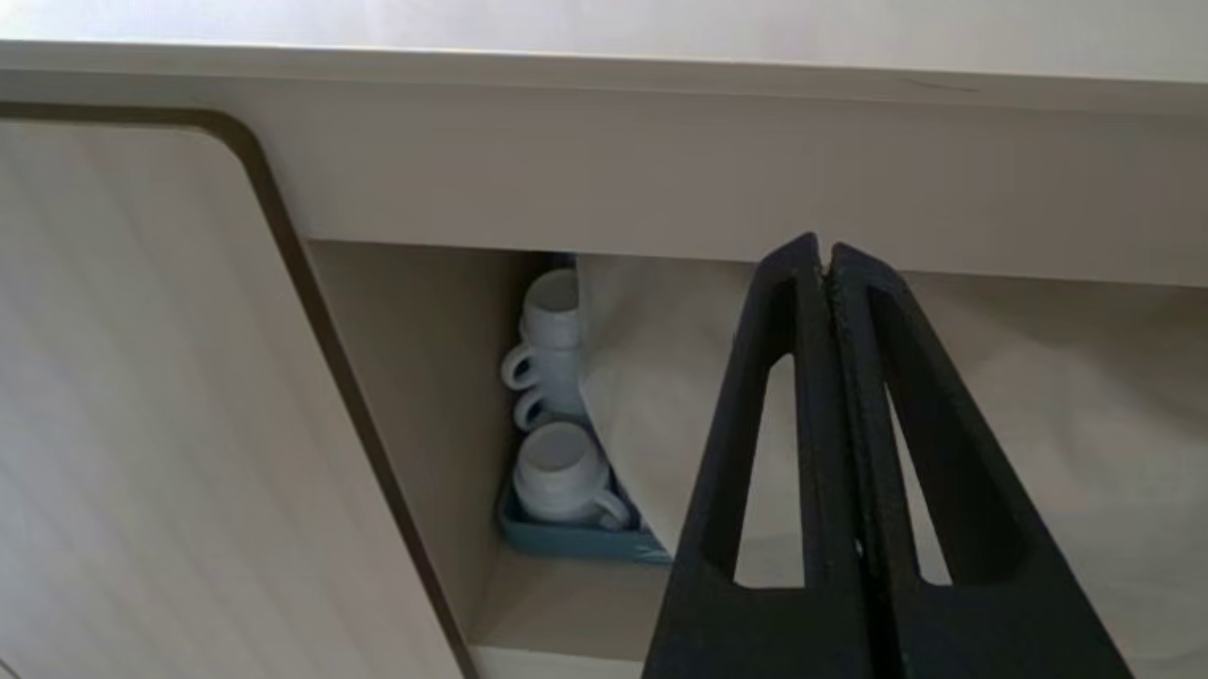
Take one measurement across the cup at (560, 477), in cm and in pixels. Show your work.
True size ~ 8.1 cm
Edges: (536, 429), (584, 524)
Size in the image = sqrt((584 - 536)**2 + (524 - 429)**2) = 106 px
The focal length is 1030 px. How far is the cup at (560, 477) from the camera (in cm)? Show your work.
Depth = focal length * true size / size in the image = 1030 * 8.1 / 106 = 78.7 cm
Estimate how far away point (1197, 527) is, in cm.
68.9
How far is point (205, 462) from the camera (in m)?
0.612
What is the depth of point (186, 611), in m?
0.744
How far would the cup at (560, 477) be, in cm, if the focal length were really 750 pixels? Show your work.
Depth = focal length * true size / size in the image = 750 * 8.1 / 106 = 57.3 cm
